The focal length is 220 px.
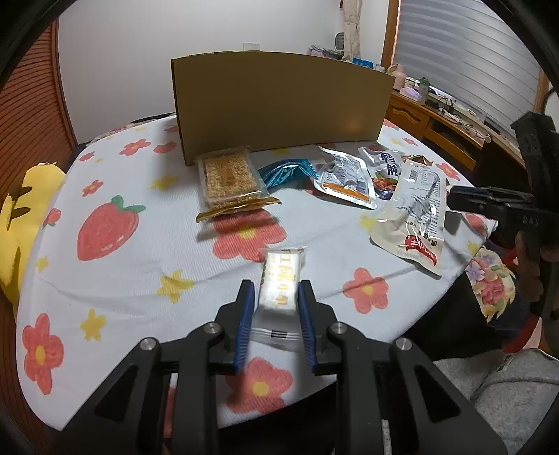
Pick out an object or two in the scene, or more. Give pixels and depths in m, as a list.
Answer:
- small white snack bar (281, 284): 0.119 m
- cardboard box (279, 104): 0.208 m

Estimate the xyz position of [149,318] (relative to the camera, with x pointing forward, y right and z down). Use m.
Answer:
(0.108, -0.079, 0.053)

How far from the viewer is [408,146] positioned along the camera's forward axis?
33.6 cm

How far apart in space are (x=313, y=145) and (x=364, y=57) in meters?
2.208

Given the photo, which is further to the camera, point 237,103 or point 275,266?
point 237,103

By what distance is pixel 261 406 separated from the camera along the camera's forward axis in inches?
3.26

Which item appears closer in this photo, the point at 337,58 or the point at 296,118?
the point at 296,118

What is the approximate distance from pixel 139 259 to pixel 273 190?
0.131 metres

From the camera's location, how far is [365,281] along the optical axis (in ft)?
0.456

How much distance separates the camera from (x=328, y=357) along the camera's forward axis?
0.213ft

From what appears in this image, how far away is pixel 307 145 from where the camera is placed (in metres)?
0.271

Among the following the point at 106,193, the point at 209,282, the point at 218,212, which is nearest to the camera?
the point at 209,282

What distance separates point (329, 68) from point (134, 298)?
289 millimetres

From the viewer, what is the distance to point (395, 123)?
48.10 inches

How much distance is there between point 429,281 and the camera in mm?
139

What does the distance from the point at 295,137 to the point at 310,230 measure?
0.146 meters

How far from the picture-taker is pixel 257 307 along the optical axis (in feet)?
0.365

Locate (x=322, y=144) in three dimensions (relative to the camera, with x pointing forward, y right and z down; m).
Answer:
(0.279, 0.064, -0.124)
